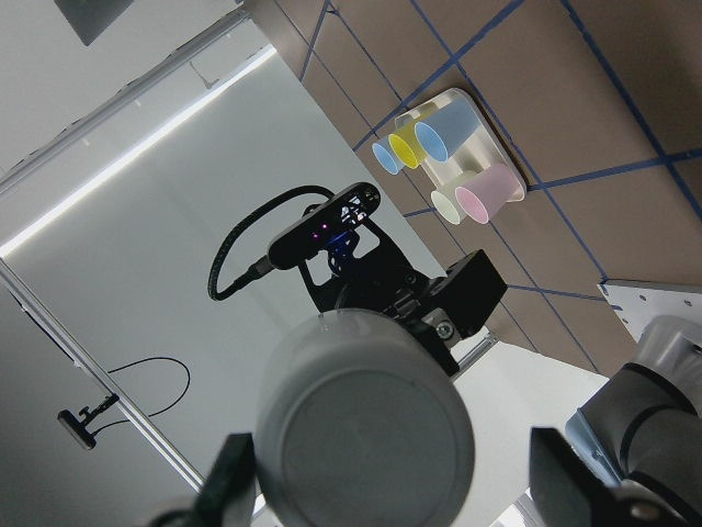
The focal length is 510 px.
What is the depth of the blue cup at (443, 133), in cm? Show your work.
Actual size ≈ 9.9 cm
Endpoints: (423, 147), (474, 112)
Size in pixels = sqrt((474 - 423)^2 + (147 - 112)^2) = 62 px
Distance from the camera = focal length * actual size / size in pixels = 510 * 9.9 / 62 = 81.4 cm
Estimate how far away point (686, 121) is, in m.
0.513
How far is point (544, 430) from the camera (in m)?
0.140
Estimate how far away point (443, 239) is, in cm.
135.3
